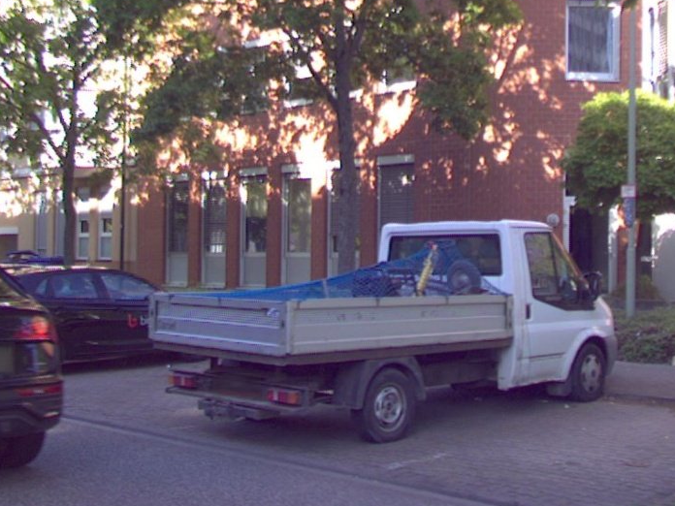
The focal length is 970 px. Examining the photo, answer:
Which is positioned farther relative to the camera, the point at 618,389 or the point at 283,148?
the point at 283,148

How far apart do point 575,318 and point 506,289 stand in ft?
4.33

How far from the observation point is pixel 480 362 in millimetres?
9769

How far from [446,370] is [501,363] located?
0.61 metres

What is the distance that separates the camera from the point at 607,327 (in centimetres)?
1055

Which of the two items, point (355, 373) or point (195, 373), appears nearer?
point (355, 373)

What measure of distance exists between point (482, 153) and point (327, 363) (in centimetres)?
1403

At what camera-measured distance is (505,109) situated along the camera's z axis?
2142 centimetres

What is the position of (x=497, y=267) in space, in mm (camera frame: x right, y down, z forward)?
(1565, 134, 9356)

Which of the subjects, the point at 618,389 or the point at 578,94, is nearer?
the point at 618,389

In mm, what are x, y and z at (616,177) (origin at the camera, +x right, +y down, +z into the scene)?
(4797, -1253, 16379)

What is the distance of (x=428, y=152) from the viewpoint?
22627mm

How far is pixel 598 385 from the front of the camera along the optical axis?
10363mm

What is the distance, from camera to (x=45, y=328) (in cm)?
563

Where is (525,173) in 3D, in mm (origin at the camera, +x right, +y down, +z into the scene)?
(4189, -1708, 21328)

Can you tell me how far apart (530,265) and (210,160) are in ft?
64.5

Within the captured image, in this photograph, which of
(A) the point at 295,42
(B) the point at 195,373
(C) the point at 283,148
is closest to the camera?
(B) the point at 195,373

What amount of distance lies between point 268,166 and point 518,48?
820 cm

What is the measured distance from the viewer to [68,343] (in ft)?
18.8

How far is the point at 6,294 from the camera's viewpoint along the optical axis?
5.61 m

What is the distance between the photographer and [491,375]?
10061mm

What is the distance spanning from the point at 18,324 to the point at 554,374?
601 centimetres

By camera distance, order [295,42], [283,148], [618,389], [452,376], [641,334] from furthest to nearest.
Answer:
[283,148]
[295,42]
[641,334]
[618,389]
[452,376]
